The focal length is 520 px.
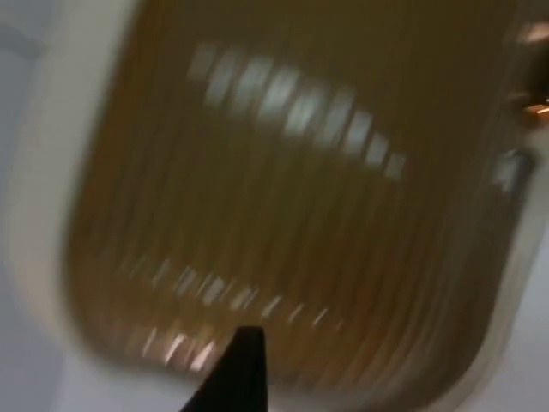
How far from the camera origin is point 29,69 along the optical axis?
0.46 meters

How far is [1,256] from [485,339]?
422 mm

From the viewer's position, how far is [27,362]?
21.87 inches

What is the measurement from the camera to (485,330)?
33.9cm

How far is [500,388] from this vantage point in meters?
0.33

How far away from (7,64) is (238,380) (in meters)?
0.44

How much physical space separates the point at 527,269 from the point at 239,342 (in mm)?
275

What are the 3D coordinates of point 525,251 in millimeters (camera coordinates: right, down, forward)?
(154, 22, 329)

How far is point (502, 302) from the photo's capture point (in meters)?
0.34

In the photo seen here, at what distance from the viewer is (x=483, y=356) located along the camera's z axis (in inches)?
13.39

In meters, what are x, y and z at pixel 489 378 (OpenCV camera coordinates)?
(0.134, 0.103, 0.337)

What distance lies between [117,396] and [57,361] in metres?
0.11

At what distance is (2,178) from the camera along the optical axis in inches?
18.57

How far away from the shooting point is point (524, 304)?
1.085 feet

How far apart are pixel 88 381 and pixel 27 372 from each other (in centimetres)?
8.0

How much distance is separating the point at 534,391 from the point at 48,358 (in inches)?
18.90

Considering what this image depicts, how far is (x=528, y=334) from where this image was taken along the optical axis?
0.33m

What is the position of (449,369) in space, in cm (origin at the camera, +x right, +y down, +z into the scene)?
(11.0, 9.8, 33.9)
